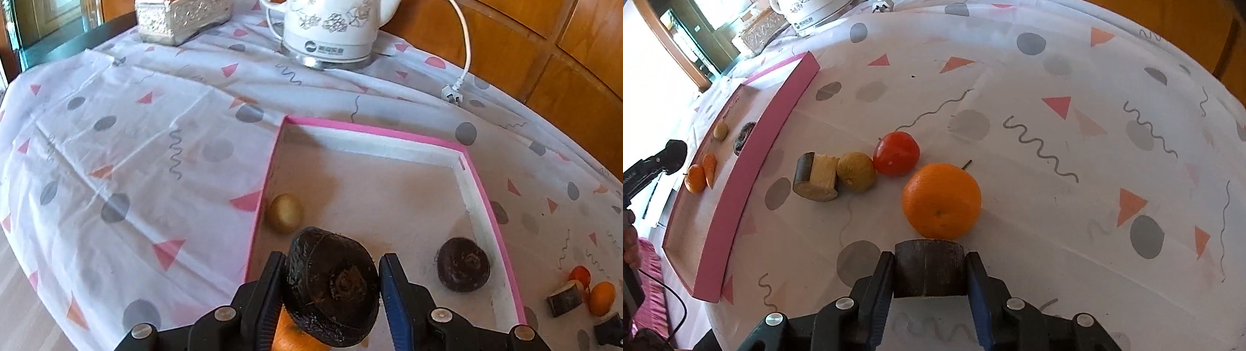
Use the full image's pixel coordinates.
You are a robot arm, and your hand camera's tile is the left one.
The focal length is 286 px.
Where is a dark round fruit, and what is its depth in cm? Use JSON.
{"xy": [335, 294], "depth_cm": 9.5}
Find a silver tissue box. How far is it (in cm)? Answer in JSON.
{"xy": [184, 10], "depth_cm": 37.1}
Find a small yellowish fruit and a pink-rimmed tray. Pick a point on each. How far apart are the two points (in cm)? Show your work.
Small yellowish fruit: pixel (284, 212), depth ≈ 19.1 cm
Pink-rimmed tray: pixel (372, 133), depth ≈ 26.6 cm
Gap in the image plane ≈ 9.8 cm
Depth gap = 26.6 - 19.1 = 7.5 cm
Distance = sqrt(gap in the image plane^2 + depth gap^2) = sqrt(9.8^2 + 7.5^2) = 12.3 cm
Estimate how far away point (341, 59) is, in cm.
39.2
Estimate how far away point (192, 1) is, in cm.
37.7
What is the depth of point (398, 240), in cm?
21.8
